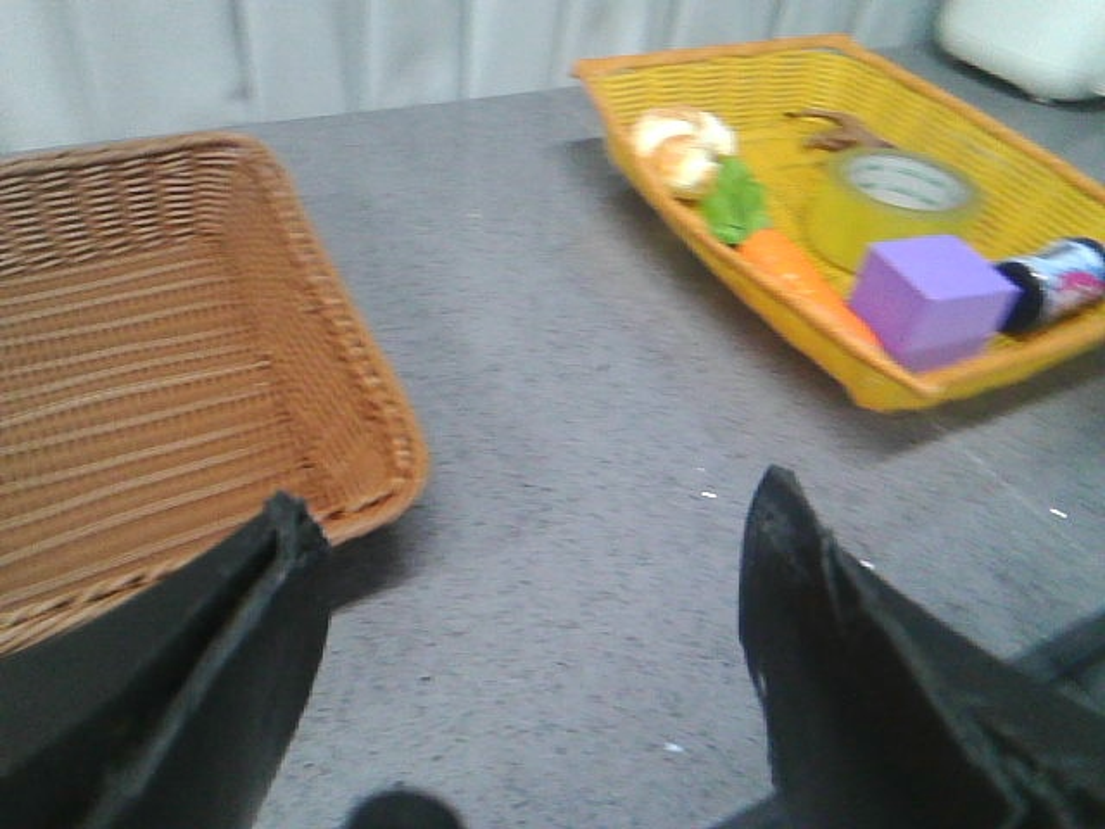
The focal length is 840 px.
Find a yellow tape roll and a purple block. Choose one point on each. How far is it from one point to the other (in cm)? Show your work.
Yellow tape roll: at (860, 211), depth ≈ 56.3 cm
Purple block: at (934, 301), depth ≈ 45.7 cm
Difference in the image plane ≈ 6.9 cm
Depth difference = 56.3 − 45.7 = 10.6 cm
Total distance = √(difference in the image plane² + depth difference²) = √(6.9² + 10.6²) = 12.6 cm
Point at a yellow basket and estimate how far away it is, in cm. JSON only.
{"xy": [1038, 199], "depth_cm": 61.3}
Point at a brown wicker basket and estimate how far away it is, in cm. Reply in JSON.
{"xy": [194, 370], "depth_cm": 45.1}
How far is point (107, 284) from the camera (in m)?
0.505
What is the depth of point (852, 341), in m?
0.426
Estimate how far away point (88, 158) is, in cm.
50.2
